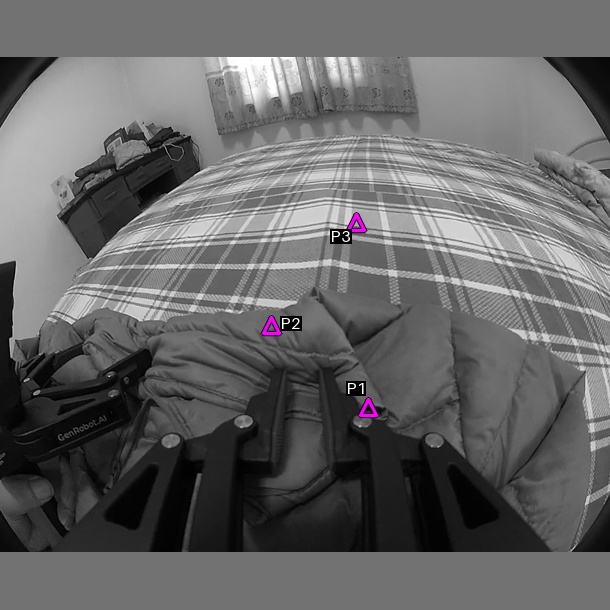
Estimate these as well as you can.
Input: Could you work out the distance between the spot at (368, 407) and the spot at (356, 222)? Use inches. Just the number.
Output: 7.3
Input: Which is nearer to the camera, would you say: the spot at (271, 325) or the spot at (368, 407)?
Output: spot at (368, 407)
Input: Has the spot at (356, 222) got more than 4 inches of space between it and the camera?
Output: Yes
